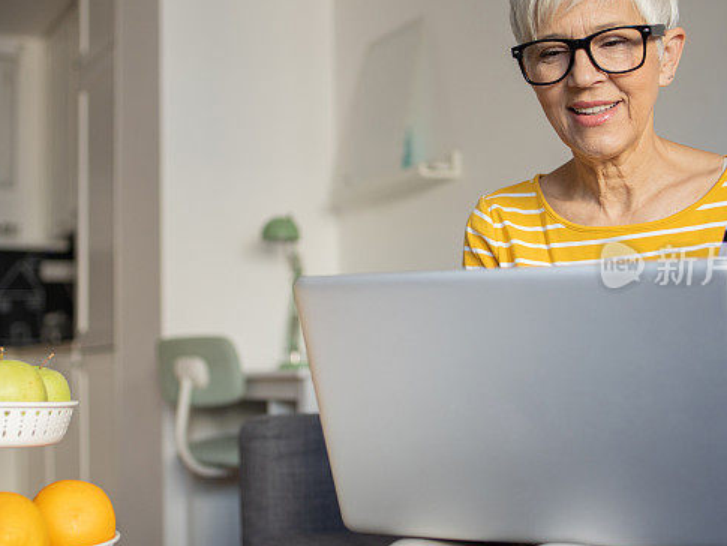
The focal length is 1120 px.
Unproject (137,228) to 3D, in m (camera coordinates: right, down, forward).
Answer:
(-0.78, -0.15, 3.84)

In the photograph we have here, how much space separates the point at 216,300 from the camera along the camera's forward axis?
368 cm

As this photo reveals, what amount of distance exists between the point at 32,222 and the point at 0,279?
14.9 inches

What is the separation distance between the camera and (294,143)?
3861 millimetres

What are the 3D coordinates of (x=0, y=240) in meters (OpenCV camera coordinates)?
(-1.89, -0.17, 5.77)

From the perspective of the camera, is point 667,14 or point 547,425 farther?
point 667,14

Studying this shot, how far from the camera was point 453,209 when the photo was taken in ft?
10.6

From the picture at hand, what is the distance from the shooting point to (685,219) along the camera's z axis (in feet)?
4.27

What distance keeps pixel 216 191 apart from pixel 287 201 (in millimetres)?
253

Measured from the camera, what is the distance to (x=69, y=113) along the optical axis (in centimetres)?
547

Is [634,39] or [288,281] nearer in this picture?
[634,39]

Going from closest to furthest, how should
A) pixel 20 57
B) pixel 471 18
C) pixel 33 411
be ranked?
pixel 33 411 < pixel 471 18 < pixel 20 57

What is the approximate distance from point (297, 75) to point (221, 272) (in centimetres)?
75

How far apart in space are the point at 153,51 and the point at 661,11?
103 inches

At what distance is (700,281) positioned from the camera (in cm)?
82

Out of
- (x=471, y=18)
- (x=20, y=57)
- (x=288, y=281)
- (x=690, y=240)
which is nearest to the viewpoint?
(x=690, y=240)

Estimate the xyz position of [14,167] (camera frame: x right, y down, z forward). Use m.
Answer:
(-1.89, -0.57, 5.99)

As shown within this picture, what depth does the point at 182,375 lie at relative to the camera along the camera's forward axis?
3.21 meters

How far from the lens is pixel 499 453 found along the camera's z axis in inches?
37.5

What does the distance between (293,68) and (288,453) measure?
2.14 meters

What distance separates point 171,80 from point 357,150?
66 cm

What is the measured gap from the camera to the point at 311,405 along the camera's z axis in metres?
2.99

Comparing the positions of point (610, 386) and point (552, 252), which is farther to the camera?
point (552, 252)
